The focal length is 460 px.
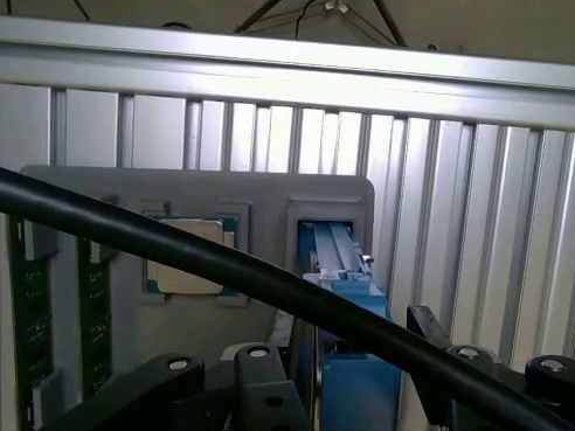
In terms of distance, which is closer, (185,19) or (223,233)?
(223,233)

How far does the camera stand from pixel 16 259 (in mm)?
255

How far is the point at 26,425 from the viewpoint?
0.882 feet

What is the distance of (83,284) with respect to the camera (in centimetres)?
25.5

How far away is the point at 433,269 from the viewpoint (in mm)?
274

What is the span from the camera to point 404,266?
0.900 feet

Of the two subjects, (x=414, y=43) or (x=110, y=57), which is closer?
(x=110, y=57)

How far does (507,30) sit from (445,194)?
3.282 ft

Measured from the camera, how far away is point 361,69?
0.26 metres

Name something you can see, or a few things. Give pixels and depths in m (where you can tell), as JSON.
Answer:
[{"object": "blue carrier", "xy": [360, 394], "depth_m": 0.113}, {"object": "thick black cable", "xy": [179, 245]}]

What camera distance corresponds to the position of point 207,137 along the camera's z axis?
270 mm

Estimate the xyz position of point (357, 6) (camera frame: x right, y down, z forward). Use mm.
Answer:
(153, -461, 988)

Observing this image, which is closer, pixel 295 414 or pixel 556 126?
pixel 295 414

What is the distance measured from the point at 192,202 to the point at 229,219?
0.082ft

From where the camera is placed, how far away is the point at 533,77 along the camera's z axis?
0.830 feet

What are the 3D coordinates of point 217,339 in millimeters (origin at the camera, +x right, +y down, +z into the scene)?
(-41, 74, 280)

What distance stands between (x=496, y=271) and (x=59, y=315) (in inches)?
10.39

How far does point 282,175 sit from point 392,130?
0.228ft
